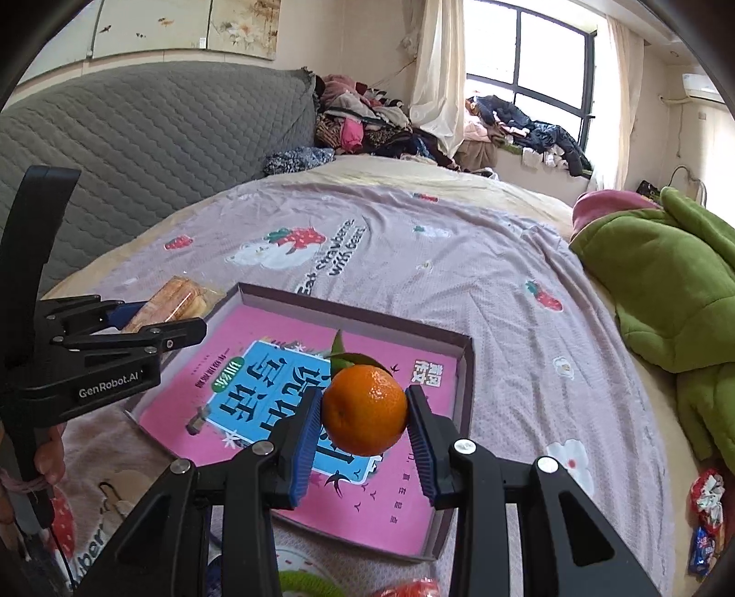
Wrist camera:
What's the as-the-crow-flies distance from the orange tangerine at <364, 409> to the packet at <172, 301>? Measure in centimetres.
about 15.3cm
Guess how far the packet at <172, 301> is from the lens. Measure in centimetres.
about 16.1cm
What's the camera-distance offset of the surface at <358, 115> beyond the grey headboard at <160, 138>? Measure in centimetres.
about 87.9cm
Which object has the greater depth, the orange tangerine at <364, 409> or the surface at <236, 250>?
the surface at <236, 250>
